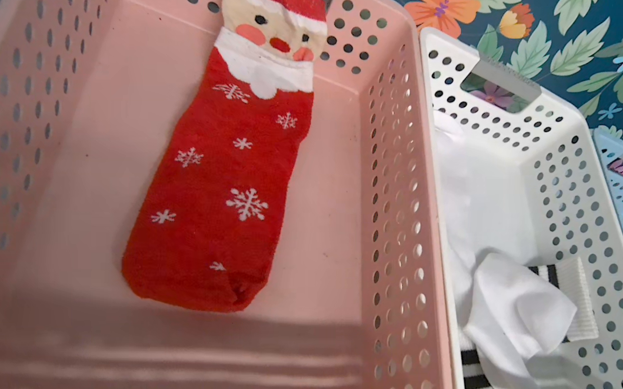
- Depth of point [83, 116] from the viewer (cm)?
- Somewhere near 27.3 cm.
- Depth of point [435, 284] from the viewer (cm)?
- Somewhere near 20.6 cm.
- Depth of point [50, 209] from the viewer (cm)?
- Somewhere near 24.2 cm.
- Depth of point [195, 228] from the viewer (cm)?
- Somewhere near 25.2 cm.
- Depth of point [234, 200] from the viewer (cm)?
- Somewhere near 26.6 cm.
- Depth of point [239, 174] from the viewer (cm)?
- Somewhere near 27.6 cm.
